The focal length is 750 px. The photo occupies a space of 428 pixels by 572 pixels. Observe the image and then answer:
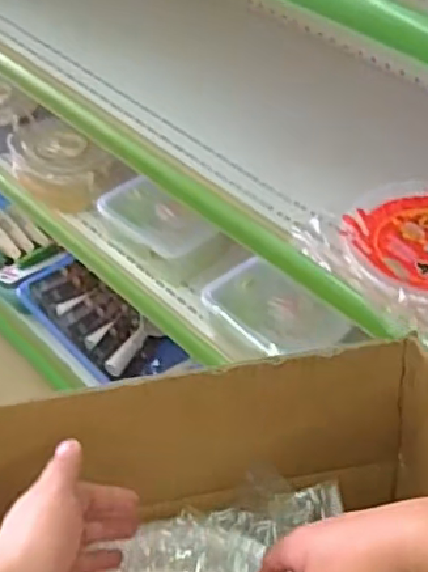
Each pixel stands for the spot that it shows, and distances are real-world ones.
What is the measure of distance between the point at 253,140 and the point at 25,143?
0.605 metres

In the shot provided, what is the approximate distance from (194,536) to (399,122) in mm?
551

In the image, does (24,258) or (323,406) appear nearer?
(323,406)

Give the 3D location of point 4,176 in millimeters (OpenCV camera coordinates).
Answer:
(-392, -206, 1431)

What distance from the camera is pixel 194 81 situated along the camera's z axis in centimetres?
104.0

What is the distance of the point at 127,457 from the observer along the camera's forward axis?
2.054 ft

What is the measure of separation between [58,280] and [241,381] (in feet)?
3.694

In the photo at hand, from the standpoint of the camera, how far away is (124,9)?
130.5cm

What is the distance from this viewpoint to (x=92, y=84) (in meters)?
1.051

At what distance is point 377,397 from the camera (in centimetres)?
61.9

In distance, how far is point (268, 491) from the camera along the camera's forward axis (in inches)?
25.66

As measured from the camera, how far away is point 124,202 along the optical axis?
122.6 centimetres

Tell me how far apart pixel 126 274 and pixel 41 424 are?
67.8cm

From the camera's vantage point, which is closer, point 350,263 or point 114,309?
point 350,263

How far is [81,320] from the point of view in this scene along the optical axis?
5.078 feet

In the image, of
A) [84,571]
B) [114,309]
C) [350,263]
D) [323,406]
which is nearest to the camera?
[84,571]

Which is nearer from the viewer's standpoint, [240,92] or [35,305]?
[240,92]

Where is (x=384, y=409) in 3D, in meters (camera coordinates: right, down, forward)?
(0.144, 0.104, 0.629)

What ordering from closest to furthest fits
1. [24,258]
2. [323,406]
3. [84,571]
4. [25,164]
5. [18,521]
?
[18,521], [84,571], [323,406], [25,164], [24,258]

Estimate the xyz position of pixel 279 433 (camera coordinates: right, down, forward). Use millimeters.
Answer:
(55, 125, 629)

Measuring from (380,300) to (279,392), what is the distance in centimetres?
15.7

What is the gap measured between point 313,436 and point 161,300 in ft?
1.937

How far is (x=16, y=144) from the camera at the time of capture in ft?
4.559
